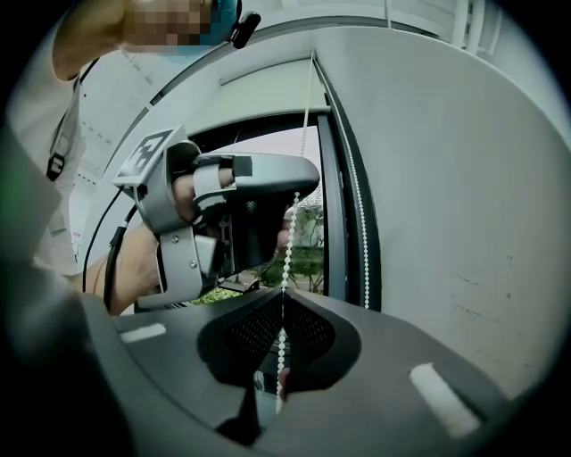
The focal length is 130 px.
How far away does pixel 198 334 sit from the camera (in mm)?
32

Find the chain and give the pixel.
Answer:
[290,244]

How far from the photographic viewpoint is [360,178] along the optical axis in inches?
9.10

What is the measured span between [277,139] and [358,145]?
369mm

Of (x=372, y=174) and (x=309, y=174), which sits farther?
(x=372, y=174)

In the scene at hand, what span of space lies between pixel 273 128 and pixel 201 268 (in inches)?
23.47

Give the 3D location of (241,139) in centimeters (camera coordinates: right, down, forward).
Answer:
(-21.2, -39.8, 54.8)

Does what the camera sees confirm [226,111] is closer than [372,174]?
No

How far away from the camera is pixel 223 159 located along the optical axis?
4.14 inches

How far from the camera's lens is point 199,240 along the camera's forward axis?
0.100 metres

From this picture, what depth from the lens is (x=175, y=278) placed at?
0.300 ft

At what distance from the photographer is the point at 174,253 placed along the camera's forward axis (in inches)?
3.69

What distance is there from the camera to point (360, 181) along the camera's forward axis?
9.04 inches

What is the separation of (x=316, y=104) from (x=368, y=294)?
1.780 ft

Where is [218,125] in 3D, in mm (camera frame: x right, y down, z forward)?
(-294, -427, 462)

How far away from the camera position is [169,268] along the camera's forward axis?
0.300ft

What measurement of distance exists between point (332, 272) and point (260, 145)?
558 mm

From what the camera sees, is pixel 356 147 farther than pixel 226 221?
Yes
